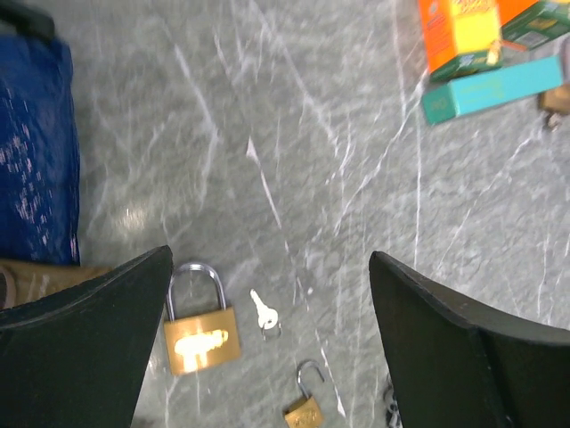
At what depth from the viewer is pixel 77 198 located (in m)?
0.27

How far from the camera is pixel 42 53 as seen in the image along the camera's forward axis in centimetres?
24.0

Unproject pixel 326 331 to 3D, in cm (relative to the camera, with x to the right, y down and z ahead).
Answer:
(4.7, 12.7, 38.6)

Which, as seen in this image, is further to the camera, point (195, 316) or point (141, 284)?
point (195, 316)

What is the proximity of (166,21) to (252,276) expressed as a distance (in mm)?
265

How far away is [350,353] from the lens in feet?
1.30

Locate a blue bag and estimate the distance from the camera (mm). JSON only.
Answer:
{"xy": [36, 152], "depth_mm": 245}

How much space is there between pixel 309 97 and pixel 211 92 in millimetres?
107

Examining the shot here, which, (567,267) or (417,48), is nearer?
(417,48)

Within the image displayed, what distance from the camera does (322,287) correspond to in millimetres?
385

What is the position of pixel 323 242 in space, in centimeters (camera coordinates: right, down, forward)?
(4.4, 3.0, 38.7)

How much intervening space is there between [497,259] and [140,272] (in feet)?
1.61

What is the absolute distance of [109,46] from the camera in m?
0.32

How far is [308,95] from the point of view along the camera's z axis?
1.257 ft

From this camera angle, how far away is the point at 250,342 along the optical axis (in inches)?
14.11

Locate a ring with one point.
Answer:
(271, 331)

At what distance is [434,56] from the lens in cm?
42.4

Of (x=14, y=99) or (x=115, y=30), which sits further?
(x=115, y=30)

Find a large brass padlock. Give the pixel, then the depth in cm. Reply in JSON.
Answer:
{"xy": [201, 334], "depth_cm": 32.6}

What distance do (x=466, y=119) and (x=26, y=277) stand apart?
50.3 cm
